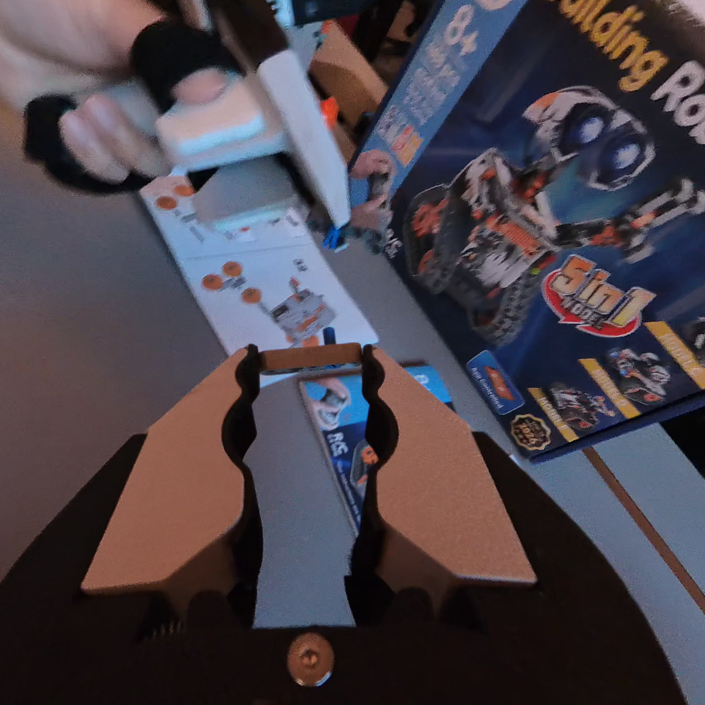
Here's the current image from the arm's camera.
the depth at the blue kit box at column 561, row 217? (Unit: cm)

From the lens, the blue kit box at column 561, row 217 is about 28 cm away.

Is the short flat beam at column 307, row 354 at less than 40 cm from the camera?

Yep

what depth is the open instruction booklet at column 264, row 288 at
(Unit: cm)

Seen from the camera, the open instruction booklet at column 264, row 288 lies at a depth of 29 cm.

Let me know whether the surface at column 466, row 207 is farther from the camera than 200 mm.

Yep

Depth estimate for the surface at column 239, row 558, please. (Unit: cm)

Along the camera's viewing axis, the surface at column 239, row 558 is 7 cm out.

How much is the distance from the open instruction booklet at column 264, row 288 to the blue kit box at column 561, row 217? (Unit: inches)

The real-world distance between the open instruction booklet at column 264, row 288 and the blue kit box at column 561, row 217 is approximately 8 in.

